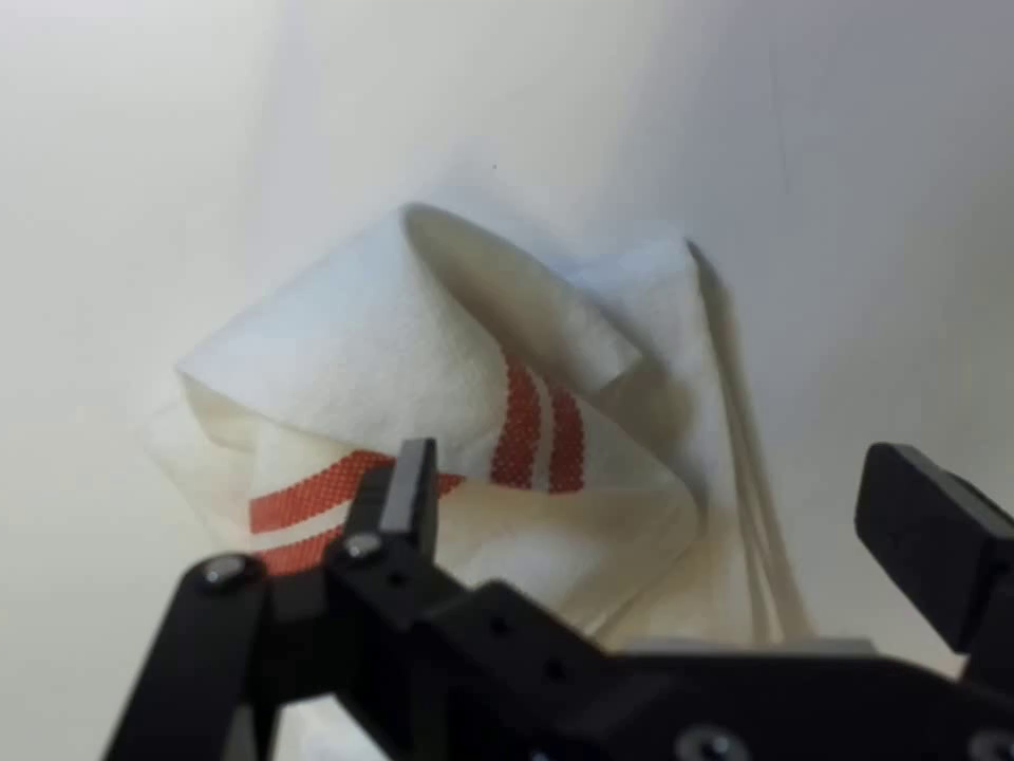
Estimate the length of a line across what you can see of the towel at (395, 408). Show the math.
True span ≈ 15.3 cm
Endpoints: (179, 380), (733, 454)
Span in the image = √((733 - 179)² + (454 - 380)²) = 559 px
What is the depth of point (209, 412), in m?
0.20
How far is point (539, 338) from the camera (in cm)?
19.8
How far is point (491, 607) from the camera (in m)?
0.10
